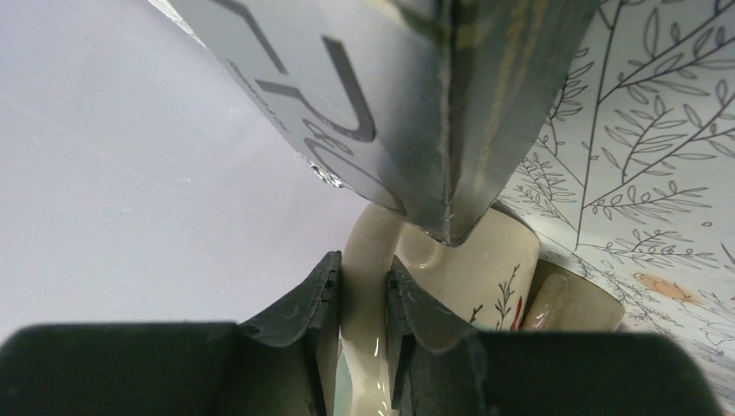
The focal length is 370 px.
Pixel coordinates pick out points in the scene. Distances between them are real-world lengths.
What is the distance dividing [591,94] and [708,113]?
21 millimetres

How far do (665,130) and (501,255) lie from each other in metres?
0.096

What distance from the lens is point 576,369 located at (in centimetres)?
3.1

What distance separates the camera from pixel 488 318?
164 millimetres

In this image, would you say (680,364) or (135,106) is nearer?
(680,364)

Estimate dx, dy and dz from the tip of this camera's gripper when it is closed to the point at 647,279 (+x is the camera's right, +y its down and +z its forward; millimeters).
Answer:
(117, 9, 4)

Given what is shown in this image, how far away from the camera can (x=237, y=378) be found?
3.4 cm

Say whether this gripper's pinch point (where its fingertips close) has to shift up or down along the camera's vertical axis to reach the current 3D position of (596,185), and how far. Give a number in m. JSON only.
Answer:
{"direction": "up", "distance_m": 0.027}

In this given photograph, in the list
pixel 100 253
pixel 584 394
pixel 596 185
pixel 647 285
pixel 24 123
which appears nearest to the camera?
pixel 584 394

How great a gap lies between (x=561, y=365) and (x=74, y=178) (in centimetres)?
25.4

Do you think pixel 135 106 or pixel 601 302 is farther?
pixel 135 106

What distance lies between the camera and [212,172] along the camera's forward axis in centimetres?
24.6

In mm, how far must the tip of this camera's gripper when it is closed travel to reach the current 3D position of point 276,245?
146

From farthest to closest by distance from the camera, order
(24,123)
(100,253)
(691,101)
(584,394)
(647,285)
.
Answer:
(100,253) > (24,123) > (647,285) > (691,101) > (584,394)

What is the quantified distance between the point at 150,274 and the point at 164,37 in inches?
5.69

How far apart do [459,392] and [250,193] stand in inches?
9.75

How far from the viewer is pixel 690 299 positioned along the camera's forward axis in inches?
5.74

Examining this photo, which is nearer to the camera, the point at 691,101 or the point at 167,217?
the point at 691,101

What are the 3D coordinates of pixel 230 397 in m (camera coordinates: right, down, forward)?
(-0.012, 0.017, 0.033)

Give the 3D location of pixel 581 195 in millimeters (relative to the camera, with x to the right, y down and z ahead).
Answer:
(70, -6, 123)

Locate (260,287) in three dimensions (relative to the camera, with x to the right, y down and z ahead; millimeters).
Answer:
(-81, 56, 277)

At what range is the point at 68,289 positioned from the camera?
213mm

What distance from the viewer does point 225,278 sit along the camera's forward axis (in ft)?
0.859

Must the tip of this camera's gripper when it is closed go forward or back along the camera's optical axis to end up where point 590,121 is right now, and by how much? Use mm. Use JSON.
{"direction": "back", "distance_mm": 60}

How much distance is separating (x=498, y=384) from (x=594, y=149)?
3.49 inches

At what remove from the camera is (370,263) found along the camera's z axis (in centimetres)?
12.2

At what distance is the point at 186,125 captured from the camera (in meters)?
0.233
